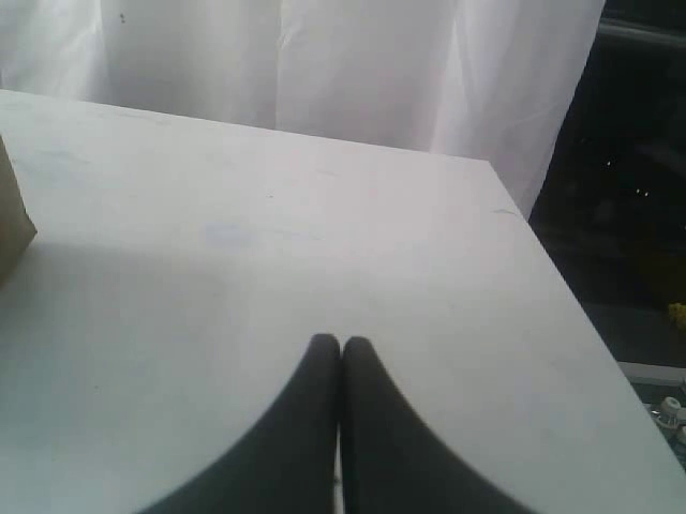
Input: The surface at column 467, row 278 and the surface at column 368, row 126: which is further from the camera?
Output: The surface at column 368, row 126
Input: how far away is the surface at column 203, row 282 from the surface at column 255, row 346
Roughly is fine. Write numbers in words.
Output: Seventy-seven millimetres
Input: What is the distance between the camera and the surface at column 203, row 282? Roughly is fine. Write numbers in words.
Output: Three hundred ninety-six millimetres
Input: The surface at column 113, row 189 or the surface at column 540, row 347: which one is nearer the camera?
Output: The surface at column 540, row 347
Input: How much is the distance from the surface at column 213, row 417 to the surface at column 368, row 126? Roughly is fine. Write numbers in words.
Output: Five hundred thirty-seven millimetres
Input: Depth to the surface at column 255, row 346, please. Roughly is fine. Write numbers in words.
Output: Three hundred forty-nine millimetres
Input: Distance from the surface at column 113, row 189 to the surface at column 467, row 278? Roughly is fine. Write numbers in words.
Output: Three hundred thirty-four millimetres
